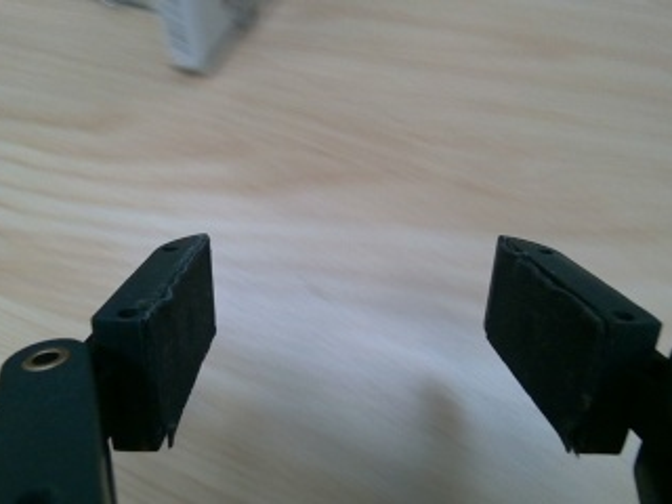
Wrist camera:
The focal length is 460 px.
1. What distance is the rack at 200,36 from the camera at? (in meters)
0.191 m
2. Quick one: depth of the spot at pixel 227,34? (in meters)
0.209 m
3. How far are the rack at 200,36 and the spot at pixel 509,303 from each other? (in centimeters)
16.9 cm
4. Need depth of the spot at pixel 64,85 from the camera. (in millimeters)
191 mm
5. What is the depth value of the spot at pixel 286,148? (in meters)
0.171 m
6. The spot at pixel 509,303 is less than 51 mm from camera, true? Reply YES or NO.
NO
